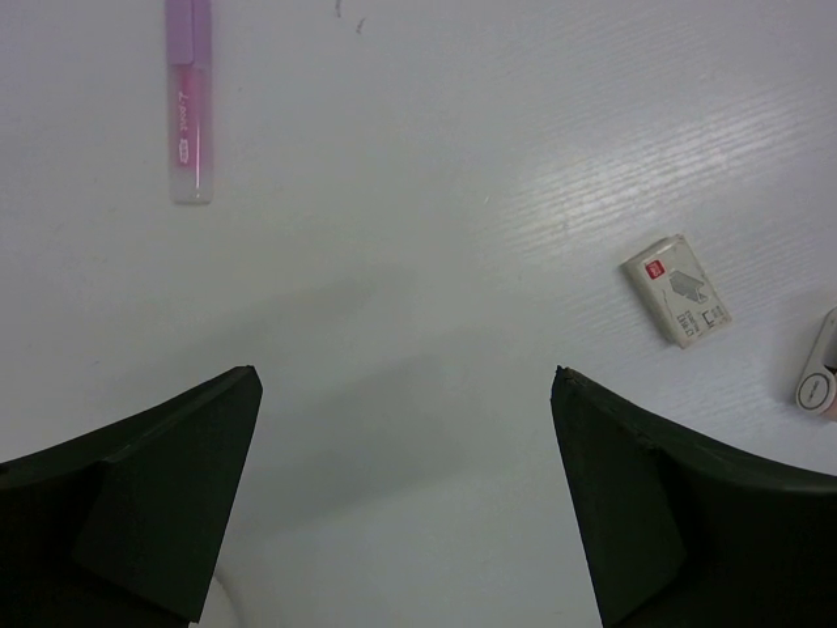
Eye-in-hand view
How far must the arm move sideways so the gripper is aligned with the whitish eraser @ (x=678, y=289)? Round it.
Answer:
14 centimetres to the right
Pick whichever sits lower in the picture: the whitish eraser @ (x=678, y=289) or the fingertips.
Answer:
the fingertips
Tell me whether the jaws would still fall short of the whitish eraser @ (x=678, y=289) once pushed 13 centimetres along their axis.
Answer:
no
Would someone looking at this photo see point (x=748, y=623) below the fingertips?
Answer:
yes
